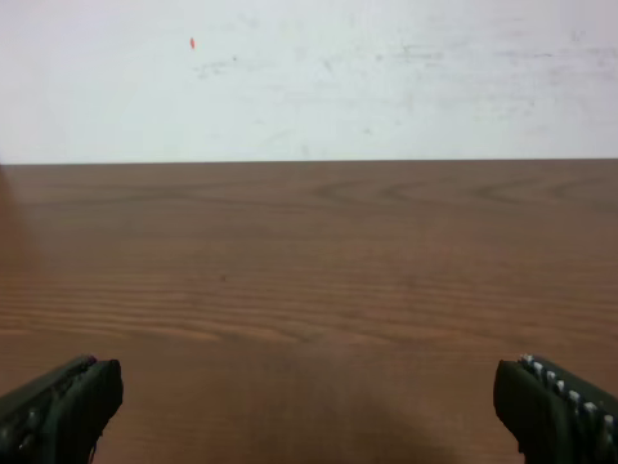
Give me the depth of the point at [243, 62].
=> Approximately 21.7 in
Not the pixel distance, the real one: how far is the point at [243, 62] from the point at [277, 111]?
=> Approximately 3.0 in
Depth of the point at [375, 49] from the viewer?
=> Approximately 21.0 in
